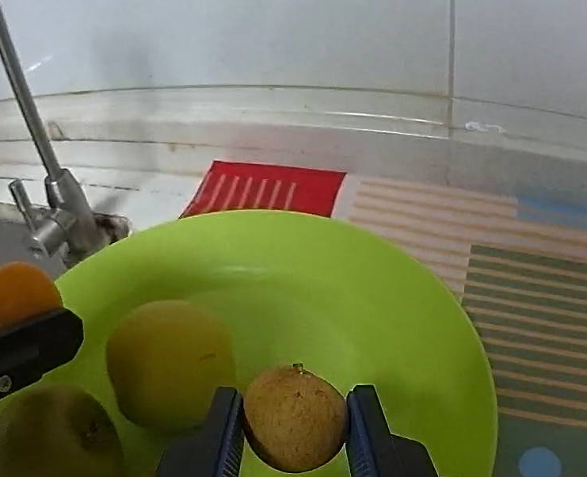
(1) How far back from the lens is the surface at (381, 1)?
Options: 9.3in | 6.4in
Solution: 9.3in
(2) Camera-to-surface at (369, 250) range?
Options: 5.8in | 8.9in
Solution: 8.9in
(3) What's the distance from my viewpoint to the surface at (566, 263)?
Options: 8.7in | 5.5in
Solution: 8.7in
